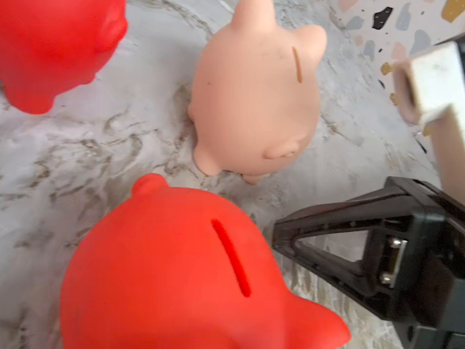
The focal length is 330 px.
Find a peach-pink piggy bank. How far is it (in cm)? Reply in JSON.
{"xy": [254, 108], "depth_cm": 22.5}
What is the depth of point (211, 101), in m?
0.241
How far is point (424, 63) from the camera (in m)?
0.149
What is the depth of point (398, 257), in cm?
17.6
